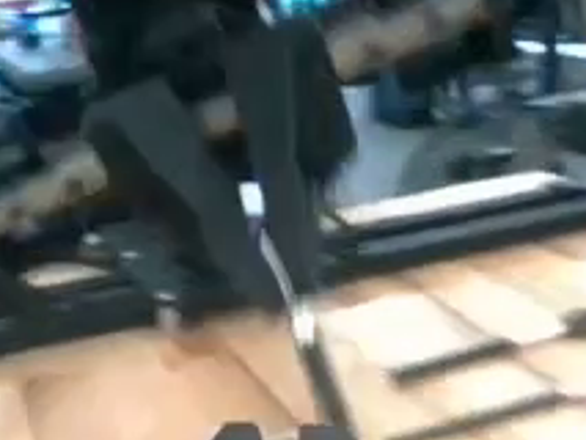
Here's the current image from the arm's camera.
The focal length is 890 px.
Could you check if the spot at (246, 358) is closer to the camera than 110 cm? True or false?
true
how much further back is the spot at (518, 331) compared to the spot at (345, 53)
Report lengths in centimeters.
~30.6 cm
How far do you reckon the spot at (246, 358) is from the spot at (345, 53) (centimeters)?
~32.4 cm
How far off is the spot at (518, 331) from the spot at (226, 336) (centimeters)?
~18.7 cm
